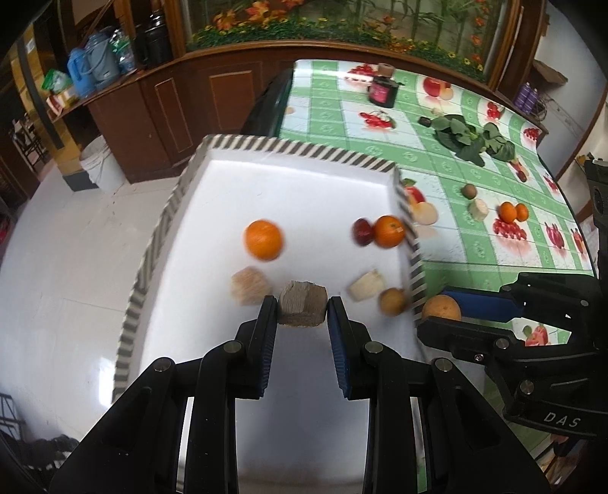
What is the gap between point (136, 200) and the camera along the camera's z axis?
1.231 m

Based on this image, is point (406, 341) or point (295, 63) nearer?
point (406, 341)

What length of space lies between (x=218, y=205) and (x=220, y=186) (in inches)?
1.02

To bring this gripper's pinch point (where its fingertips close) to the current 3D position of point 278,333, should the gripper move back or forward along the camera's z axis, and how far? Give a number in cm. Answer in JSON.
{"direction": "forward", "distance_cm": 4.5}

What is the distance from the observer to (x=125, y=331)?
0.125m

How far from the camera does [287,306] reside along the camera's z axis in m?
0.112

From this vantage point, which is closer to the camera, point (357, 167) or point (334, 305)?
point (334, 305)

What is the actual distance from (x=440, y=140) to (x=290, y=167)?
294 mm

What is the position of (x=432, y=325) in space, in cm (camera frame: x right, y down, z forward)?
(6.9, 4.1, 10.5)

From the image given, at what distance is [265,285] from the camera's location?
17.9 centimetres

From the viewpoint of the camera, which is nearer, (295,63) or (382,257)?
(382,257)

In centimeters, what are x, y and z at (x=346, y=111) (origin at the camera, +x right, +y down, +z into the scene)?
(8.2, -24.9, 37.0)

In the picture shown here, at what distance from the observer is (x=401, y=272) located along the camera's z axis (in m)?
0.208

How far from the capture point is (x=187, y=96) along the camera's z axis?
0.983m

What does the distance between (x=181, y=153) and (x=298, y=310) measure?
150.1 cm

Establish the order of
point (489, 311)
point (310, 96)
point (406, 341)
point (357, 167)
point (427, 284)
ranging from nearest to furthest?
point (489, 311) → point (406, 341) → point (427, 284) → point (357, 167) → point (310, 96)

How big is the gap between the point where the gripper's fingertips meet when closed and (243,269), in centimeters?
7.2

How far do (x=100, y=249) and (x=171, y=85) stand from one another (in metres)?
1.036

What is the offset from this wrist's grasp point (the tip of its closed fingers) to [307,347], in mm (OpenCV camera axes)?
(5, 43, 42)

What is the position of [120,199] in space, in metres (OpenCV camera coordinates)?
(-1.243, -0.335, 1.234)

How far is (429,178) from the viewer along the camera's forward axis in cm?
28.9

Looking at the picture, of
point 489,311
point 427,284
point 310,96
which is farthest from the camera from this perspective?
point 310,96

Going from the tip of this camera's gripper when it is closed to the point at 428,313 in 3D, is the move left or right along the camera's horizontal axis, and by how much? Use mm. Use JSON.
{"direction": "right", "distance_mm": 73}

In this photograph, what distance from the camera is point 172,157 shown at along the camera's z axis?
1.225 meters

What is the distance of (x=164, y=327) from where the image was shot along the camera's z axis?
0.531ft

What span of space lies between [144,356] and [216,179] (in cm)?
19.7

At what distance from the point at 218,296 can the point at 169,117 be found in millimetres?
1319
